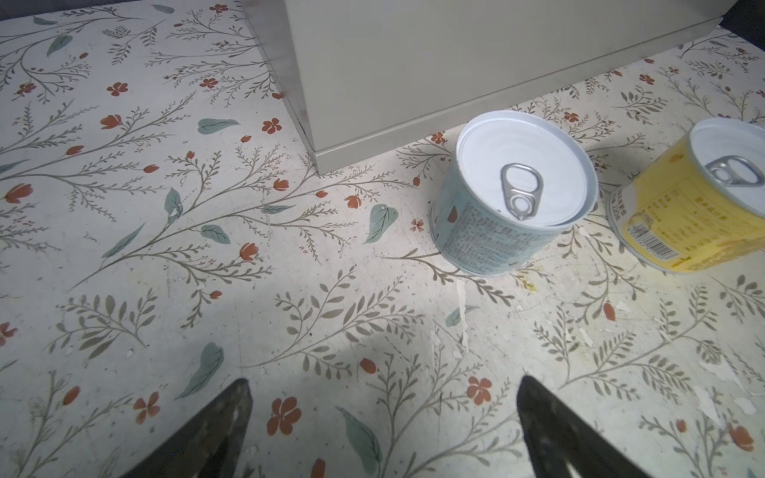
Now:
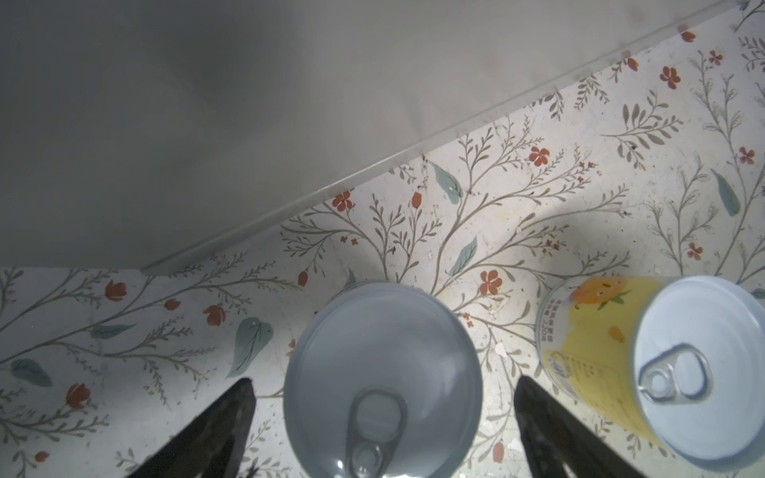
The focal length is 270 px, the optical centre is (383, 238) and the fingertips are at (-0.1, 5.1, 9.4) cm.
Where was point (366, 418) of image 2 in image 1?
[513, 178]
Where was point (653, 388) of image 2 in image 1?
[720, 178]
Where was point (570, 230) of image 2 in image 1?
[611, 157]
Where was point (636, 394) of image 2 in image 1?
[711, 179]
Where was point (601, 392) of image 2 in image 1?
[682, 208]
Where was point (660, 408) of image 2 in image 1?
[733, 188]
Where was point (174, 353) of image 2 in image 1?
[323, 225]
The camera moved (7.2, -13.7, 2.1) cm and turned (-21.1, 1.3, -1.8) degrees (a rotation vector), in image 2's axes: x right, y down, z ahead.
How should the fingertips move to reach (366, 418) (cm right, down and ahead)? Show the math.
In image 1: (513, 178)
Lens distortion: small
With the camera's turn undone = (513, 178) rotated by (21.1, -1.3, 1.8) degrees = (530, 65)
Parallax in y = 65 − 418 = -353 px
Pixels from centre = 65 − 238 = -173 px
Depth = (focal length × move down − pixels from centre × move ahead) / parallax = (270 × (-13.7) − (-173) × 2.1) / (-353) = (-3699 − (-363.3)) / (-353) = -3335.7 / (-353) = 9.4 cm
Right of the camera ≈ -0.6 cm
Down from the camera ≈ 5.9 cm
Offset = (right, down, depth) − fingertips = (-0.6, 5.9, 9.4) − (-0.1, 5.1, 9.4) = (-0.5, 0.8, 0.0) cm
Between the fingers? yes
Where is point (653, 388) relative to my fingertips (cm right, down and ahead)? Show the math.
In image 1: (720, 178)
Lens distortion: small
With the camera's turn undone = (720, 178) rotated by (21.1, -1.3, 1.8) degrees = (760, 75)
Parallax in y = 75 − 388 = -313 px
Pixels from centre = 75 − 238 = -163 px
Depth = (focal length × move down − pixels from centre × move ahead) / parallax = (270 × (-13.7) − (-163) × 2.1) / (-313) = (-3699 − (-342.3)) / (-313) = -3356.7 / (-313) = 10.7 cm
Right of the camera ≈ 10.8 cm
Down from the camera ≈ 5.6 cm
Offset = (right, down, depth) − fingertips = (10.8, 5.6, 10.7) − (-0.1, 5.1, 9.4) = (10.9, 0.5, 1.3) cm
Between the fingers? no
